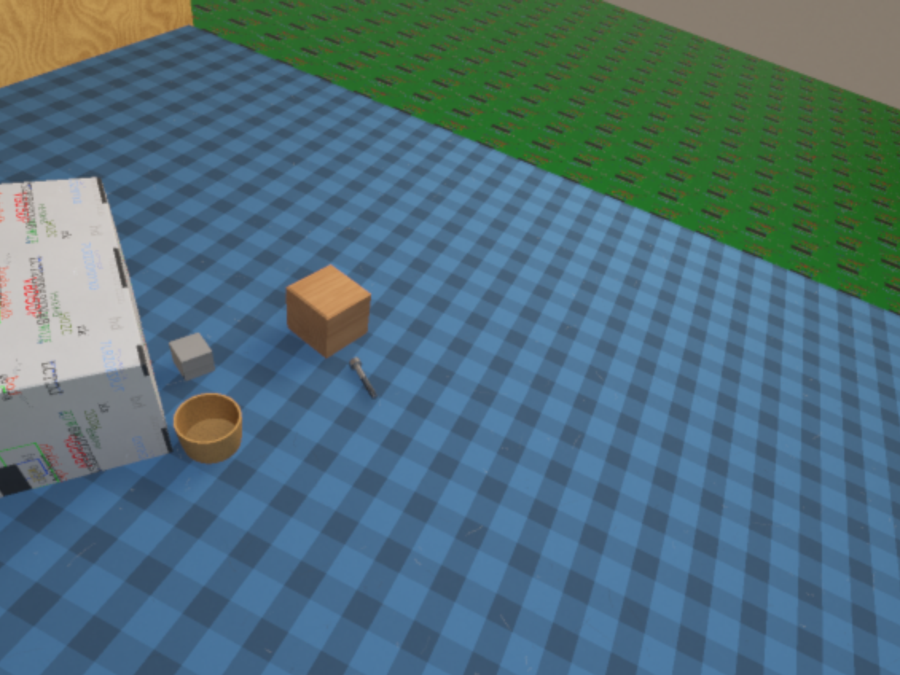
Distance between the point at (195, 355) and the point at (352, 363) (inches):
4.3
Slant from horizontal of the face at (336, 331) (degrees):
90
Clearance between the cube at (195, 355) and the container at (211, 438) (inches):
1.4
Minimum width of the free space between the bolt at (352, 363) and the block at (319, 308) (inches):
0.6
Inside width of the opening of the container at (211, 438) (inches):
1.4
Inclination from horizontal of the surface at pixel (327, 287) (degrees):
0
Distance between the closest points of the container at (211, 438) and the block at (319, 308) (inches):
3.3
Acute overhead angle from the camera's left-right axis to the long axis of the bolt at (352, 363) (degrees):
61
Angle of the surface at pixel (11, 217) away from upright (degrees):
90
